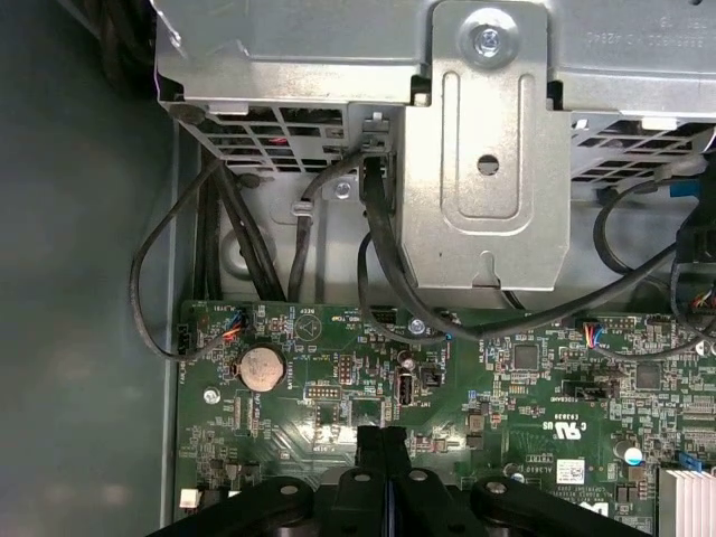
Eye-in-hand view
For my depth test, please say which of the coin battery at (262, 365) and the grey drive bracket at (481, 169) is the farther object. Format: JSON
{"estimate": "coin battery"}

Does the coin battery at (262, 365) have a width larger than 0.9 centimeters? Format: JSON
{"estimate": true}

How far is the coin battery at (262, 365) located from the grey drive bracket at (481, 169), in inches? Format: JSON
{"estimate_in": 5.1}

